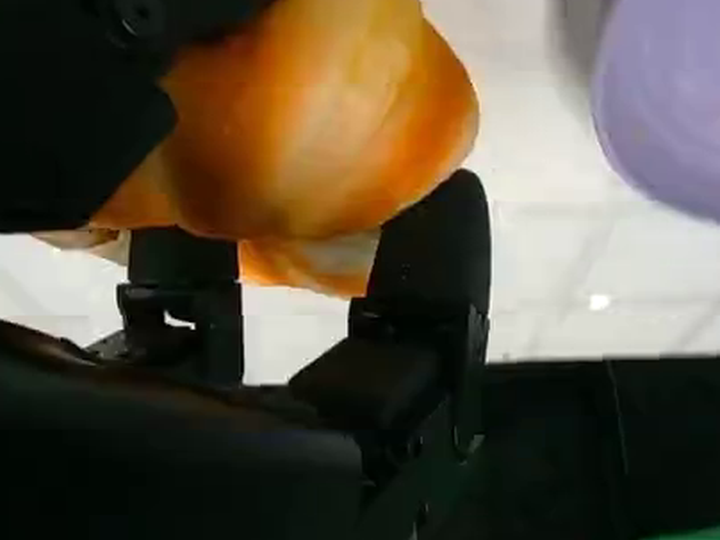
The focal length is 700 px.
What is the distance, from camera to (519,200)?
0.867ft

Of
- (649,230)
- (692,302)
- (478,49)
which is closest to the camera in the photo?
(478,49)

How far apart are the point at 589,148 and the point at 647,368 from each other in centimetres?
53.0

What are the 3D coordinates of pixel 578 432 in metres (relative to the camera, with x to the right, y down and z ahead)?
(0.212, 0.158, 0.674)

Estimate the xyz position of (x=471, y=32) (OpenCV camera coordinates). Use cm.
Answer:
(3.0, -6.5, 18.9)

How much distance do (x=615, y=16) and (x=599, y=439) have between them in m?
0.597

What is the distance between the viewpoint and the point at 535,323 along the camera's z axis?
1.208 feet

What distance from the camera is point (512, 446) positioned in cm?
67.8

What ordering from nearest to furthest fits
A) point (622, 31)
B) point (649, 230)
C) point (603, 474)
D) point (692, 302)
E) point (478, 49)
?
point (622, 31), point (478, 49), point (649, 230), point (692, 302), point (603, 474)

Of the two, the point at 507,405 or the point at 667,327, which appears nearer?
the point at 667,327

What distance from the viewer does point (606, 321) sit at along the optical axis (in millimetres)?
365

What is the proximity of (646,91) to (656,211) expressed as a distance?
0.093m

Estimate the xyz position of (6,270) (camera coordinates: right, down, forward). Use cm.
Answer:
(-16.7, 0.0, 33.3)

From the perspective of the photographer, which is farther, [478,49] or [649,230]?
[649,230]

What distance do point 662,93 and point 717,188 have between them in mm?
45

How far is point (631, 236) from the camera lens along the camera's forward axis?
0.287 m

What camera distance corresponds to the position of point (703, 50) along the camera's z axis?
0.606ft

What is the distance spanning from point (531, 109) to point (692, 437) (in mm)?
583

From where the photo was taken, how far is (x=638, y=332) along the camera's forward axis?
37.7cm

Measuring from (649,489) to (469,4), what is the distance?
24.54 inches

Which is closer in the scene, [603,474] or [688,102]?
[688,102]

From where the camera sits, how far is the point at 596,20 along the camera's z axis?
18.4cm

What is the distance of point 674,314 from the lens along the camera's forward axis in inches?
14.01
